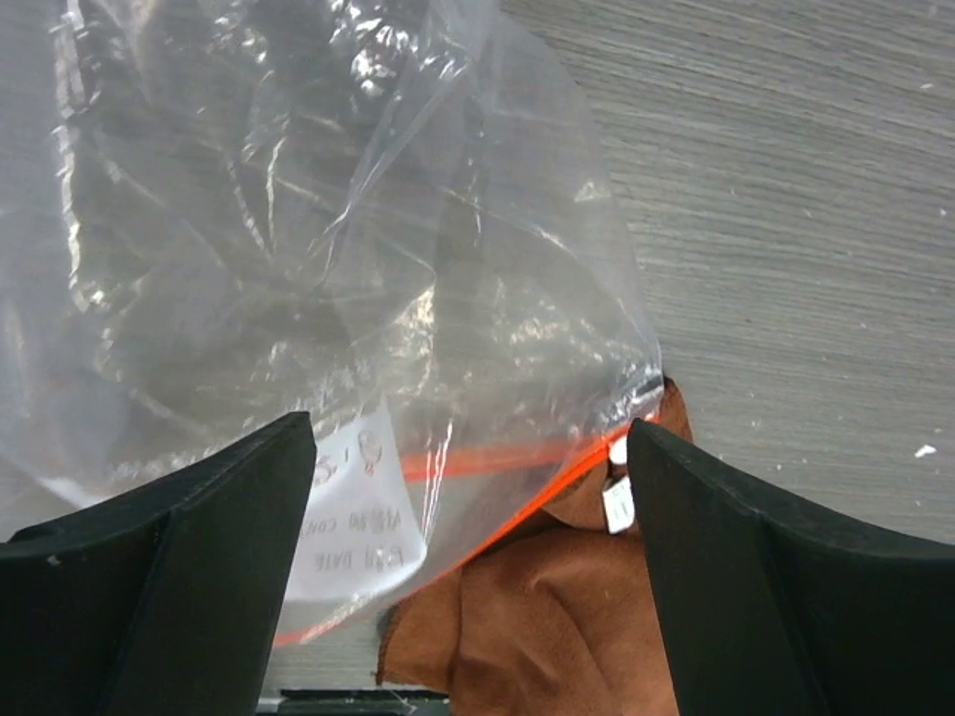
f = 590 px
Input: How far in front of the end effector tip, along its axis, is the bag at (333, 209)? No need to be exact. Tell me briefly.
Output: 3 inches in the pointing direction.
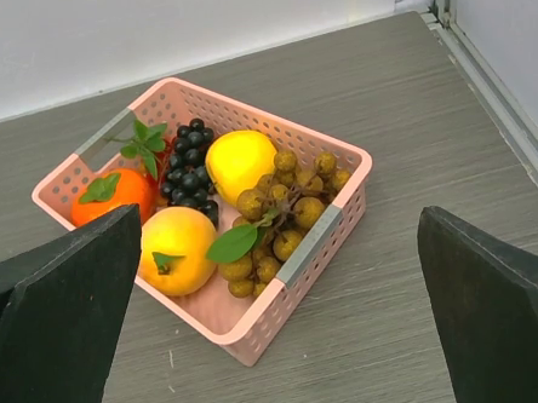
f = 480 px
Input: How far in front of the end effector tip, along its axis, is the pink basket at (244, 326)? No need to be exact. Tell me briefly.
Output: 2 inches in the pointing direction.
